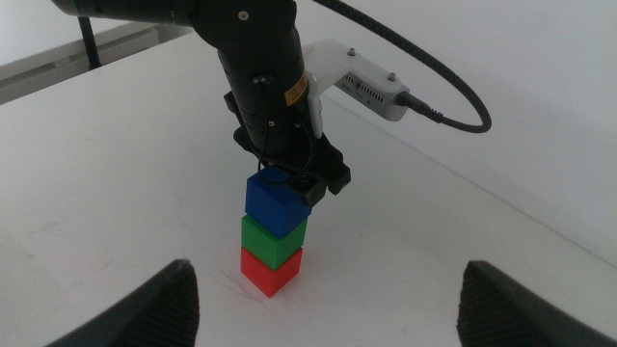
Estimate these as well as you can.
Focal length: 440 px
(1) By how much, and which way, is the blue cube at [277, 207] off to the side of the gripper? Reply in plain English.
Solution: Roughly 3.7 centimetres left.
(2) By how much, and which way, is the green cube at [273, 250] off to the side of the gripper? Reply in plain English.
Solution: Roughly 4.4 centimetres left.
(3) What distance is the green cube at [273, 250] from the camera at? Reply in plain English.
Solution: About 44.4 centimetres from the camera.
